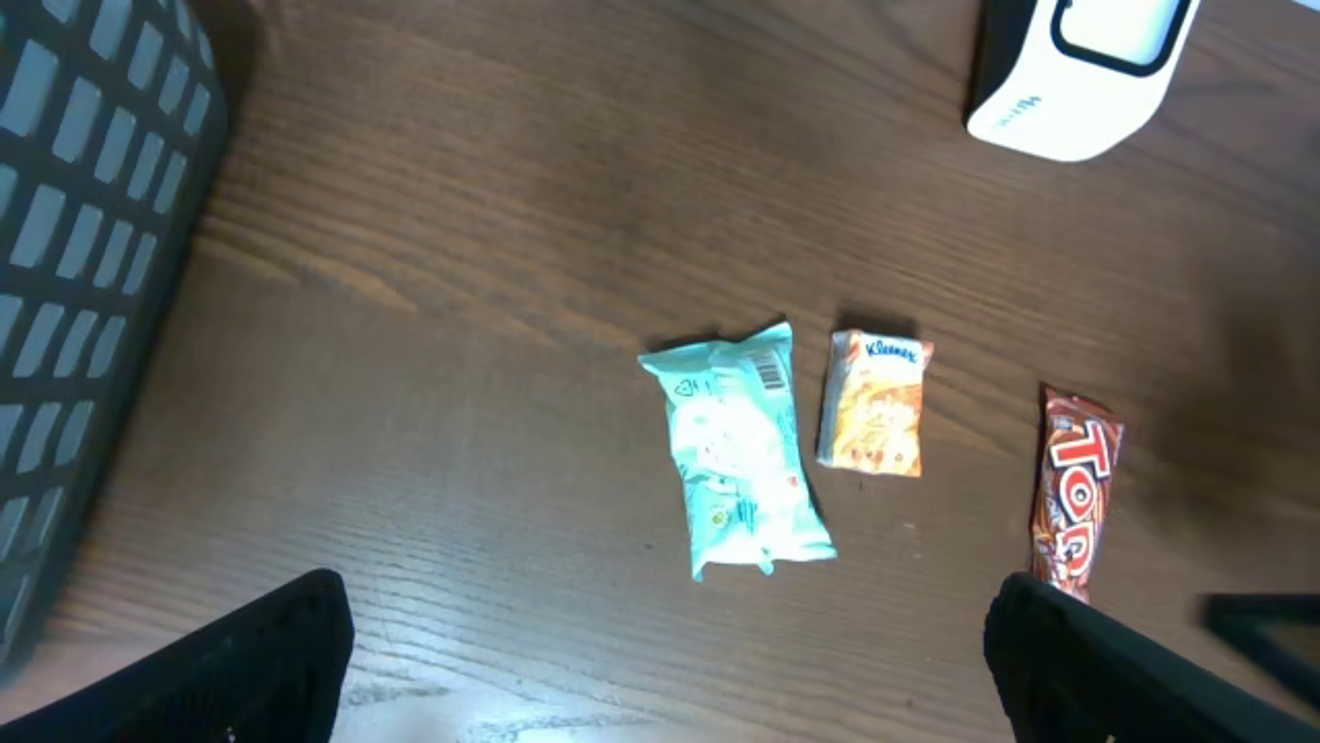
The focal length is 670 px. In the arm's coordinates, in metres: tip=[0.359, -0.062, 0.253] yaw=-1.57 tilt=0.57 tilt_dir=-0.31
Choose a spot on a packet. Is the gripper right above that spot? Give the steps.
Packet: pixel (869, 442)
Going straight down, the gripper lands at: (563, 478)
Gap right in the image ≈ 0.155 m
Gap up in the image ≈ 0.021 m
Image right, in the arm's axes = (cos(yaw), sin(yaw)) = (cos(-1.57), sin(-1.57)) = (0.001, -1.000)
Image up, in the arm's axes = (-sin(yaw), cos(yaw)) = (1.000, 0.001)
Move = gap right * image right + gap up * image up = 0.155 * (0.001, -1.000) + 0.021 * (1.000, 0.001) = (0.021, -0.155) m
Target = tip + move = (0.359, -0.062) + (0.021, -0.155) = (0.380, -0.217) m
Length of the move = sqrt(0.021^2 + (-0.155)^2) = 0.156 m
Lined up (within 0.02 m)? 0.156 >= 0.02, so no
